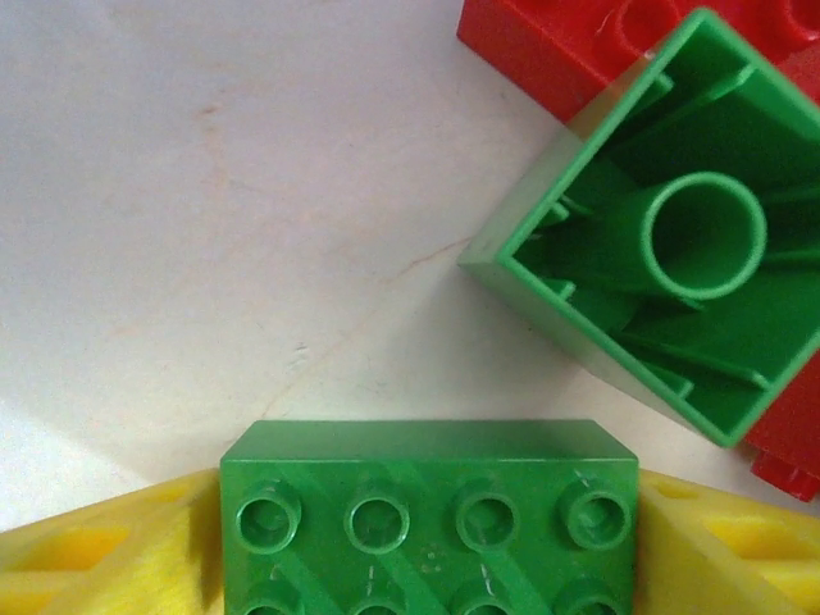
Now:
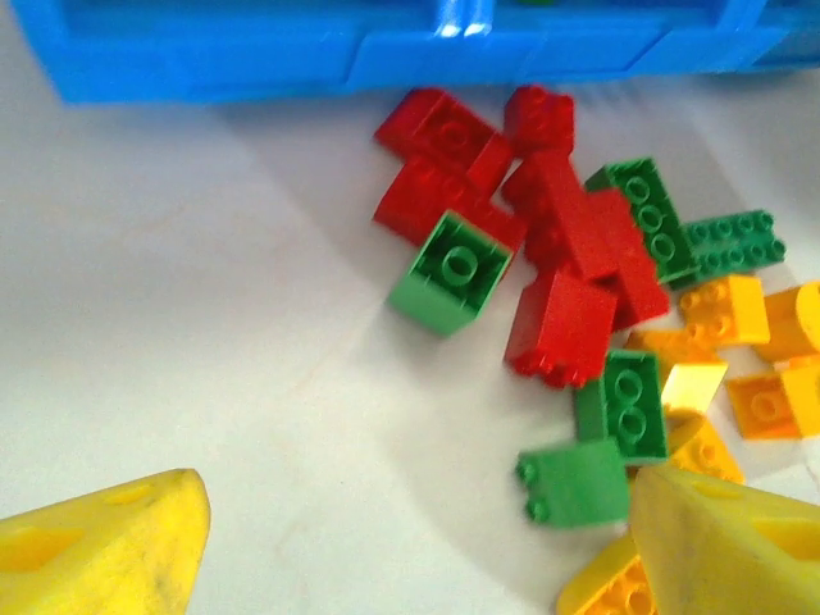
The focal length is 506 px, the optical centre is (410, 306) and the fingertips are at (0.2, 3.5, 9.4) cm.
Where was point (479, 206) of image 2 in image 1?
[794, 9]
